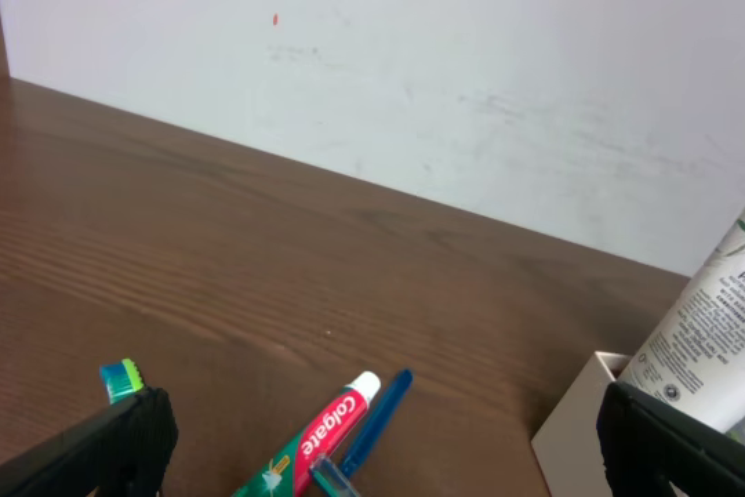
> After mirroring the image horizontally, which of the two has the smaller x coordinate, the white Pantene tube seen at column 726, row 349 or the red-and-white toothpaste tube seen at column 331, row 423?
Options: the red-and-white toothpaste tube | the white Pantene tube
the white Pantene tube
> Project the centers of the red-and-white toothpaste tube seen at column 331, row 423 and the white Pantene tube seen at column 726, row 349 onto the image's horizontal axis. Which end of the resulting interval, left or right, comes from the red-and-white toothpaste tube seen at column 331, row 423?
Options: left | right
left
